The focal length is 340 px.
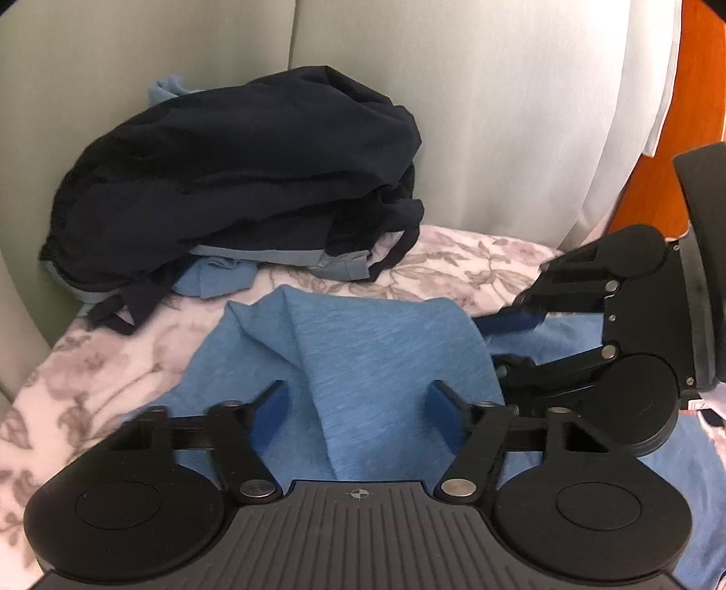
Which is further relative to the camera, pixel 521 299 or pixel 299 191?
pixel 299 191

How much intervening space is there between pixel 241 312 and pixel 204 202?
88 millimetres

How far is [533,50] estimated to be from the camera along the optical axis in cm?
24.5

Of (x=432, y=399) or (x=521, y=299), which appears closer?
(x=432, y=399)

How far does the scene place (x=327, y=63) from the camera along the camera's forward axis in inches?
11.00

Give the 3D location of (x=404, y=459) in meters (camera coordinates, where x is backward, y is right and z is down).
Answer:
(-0.142, 0.020, 0.066)

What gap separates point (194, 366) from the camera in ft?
0.572

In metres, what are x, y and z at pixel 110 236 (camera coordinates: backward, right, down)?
(-0.199, -0.186, -0.056)

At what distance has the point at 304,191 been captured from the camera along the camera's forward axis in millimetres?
237

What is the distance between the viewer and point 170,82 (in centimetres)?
23.2

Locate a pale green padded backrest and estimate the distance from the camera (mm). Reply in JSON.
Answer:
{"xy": [454, 91], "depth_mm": 290}

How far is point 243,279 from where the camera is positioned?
0.868 feet

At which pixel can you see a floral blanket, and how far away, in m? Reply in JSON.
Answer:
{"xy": [114, 363], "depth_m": 0.184}

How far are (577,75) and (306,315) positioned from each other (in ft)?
1.268

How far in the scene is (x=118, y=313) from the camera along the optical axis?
0.681ft

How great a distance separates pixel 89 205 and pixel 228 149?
130 mm

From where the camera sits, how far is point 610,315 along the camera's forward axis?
13.3cm

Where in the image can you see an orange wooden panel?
[681, 114]

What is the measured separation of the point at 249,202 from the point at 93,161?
16.4cm

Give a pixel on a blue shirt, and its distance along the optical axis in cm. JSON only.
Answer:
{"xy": [377, 359], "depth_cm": 16.5}
